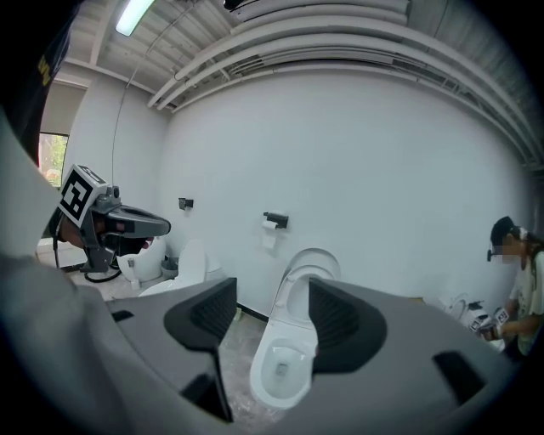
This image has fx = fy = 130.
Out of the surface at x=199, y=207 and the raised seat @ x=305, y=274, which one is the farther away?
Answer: the surface at x=199, y=207
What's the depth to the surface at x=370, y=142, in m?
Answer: 0.689 m
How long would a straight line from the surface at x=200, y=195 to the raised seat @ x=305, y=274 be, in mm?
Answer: 1275 mm
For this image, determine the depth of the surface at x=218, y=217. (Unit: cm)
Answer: 120.2 cm
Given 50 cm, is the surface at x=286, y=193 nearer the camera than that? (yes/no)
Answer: no
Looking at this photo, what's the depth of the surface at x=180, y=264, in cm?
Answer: 93.9 cm
